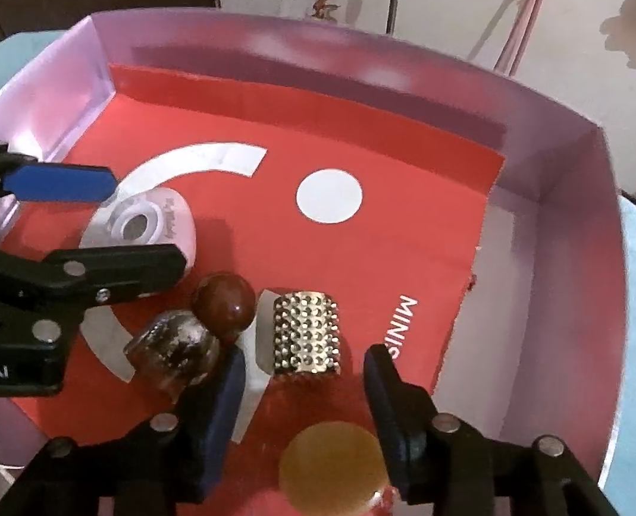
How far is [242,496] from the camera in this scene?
0.389 ft

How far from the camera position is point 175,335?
12.5 cm

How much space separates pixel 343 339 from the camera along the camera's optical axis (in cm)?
14.8

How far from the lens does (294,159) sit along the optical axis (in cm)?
18.8

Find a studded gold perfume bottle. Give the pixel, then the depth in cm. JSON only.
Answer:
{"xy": [307, 333], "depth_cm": 12.7}

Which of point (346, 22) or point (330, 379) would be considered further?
point (346, 22)

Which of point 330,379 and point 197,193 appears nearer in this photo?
point 330,379

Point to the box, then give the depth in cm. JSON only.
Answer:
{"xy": [570, 230], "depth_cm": 13.6}

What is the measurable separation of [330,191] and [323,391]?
0.314 ft

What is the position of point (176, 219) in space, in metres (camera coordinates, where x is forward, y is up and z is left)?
(0.149, 0.017, 0.061)

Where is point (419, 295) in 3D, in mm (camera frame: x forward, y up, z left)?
(155, -16, -44)

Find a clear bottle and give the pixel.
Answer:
(171,348)

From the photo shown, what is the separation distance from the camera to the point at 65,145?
0.200 metres

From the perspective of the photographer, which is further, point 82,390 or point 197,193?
point 197,193

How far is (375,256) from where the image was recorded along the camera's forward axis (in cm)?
16.4

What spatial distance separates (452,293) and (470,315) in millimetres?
14

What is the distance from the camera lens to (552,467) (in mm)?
58

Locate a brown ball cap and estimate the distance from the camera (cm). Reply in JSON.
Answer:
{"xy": [222, 303], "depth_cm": 13.4}

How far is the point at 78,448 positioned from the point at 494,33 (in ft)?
4.006

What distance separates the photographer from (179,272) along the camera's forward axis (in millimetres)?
127

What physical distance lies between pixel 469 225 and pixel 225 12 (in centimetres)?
16.6
